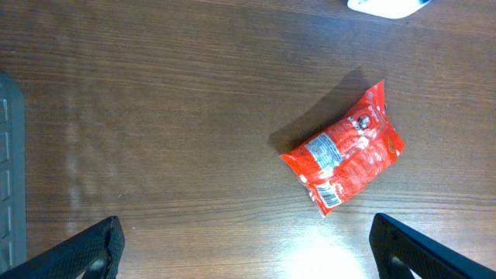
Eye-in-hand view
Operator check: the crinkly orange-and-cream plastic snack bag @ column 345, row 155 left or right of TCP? Right.
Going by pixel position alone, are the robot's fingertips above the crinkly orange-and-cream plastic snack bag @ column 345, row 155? No.
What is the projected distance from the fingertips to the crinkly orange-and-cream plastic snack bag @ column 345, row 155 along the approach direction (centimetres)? 20.1 centimetres.
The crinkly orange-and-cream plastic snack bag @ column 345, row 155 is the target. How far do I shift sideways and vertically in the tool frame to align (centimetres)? Right 11.9 centimetres, down 8.2 centimetres.
